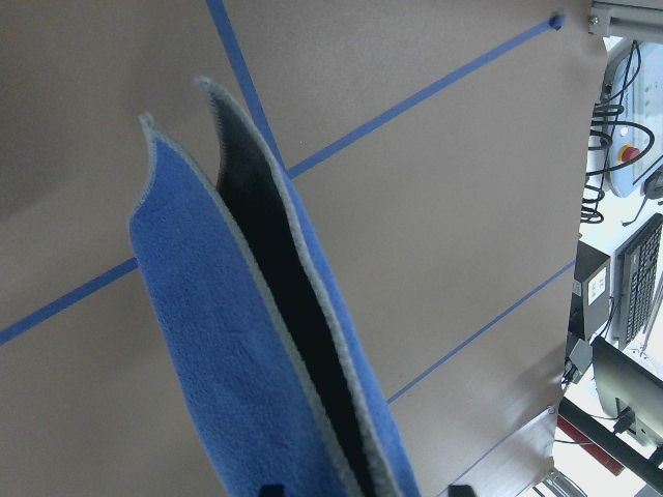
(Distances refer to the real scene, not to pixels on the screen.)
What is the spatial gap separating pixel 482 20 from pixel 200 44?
0.853 feet

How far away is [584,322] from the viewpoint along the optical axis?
100.8cm

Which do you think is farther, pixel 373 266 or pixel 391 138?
pixel 373 266

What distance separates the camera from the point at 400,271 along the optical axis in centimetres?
54.3

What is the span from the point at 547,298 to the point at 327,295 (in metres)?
0.70

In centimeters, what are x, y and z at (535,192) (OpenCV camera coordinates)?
(25.7, -7.5, 61.1)

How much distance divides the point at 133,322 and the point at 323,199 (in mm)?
191

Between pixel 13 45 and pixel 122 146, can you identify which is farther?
pixel 122 146

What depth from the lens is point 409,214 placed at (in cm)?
50.6

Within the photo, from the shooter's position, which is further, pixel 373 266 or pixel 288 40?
pixel 373 266

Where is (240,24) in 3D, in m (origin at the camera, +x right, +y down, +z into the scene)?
(-0.061, -0.153, 0.324)

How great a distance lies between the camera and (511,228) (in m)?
0.62

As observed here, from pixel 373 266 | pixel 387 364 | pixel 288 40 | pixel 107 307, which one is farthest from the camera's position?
pixel 387 364

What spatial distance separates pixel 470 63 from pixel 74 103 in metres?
0.34

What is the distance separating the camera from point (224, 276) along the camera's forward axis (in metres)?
0.20

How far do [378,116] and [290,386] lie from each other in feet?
1.02

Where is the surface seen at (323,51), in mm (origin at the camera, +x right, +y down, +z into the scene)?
(-6, -152, 365)

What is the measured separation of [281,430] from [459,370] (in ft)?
2.04

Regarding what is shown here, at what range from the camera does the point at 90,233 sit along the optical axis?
33.6cm

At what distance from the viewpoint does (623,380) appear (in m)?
0.92

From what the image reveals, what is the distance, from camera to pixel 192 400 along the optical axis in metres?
0.20

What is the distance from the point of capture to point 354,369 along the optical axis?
0.540ft

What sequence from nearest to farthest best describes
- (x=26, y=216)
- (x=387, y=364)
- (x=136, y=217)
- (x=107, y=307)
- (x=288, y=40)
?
(x=136, y=217) → (x=26, y=216) → (x=288, y=40) → (x=107, y=307) → (x=387, y=364)
